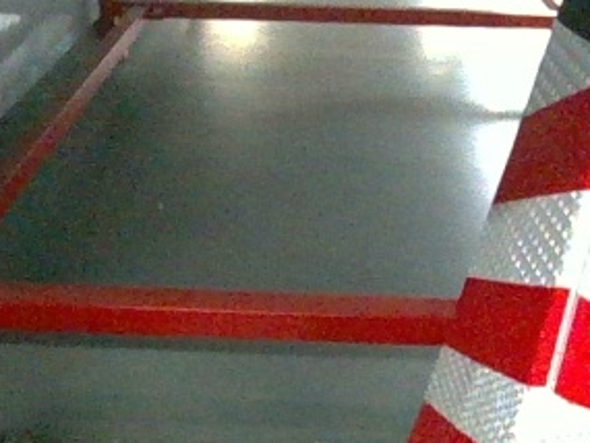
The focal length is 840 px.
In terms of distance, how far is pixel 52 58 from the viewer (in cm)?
174.3

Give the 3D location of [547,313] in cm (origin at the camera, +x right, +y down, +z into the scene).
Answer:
(14.9, 5.5, 49.0)

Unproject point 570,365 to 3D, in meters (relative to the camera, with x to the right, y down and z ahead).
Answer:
(0.164, 0.086, 0.492)

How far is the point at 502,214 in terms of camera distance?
565mm

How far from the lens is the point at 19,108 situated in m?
1.595

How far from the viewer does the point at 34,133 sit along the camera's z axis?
1.269 m

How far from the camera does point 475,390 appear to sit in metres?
0.584

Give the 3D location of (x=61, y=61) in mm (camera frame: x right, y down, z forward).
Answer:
(-495, -338, 1813)

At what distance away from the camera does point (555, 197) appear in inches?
19.45

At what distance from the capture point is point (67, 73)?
5.847 feet

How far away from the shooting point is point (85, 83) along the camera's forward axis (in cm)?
149.2

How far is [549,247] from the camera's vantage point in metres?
0.495
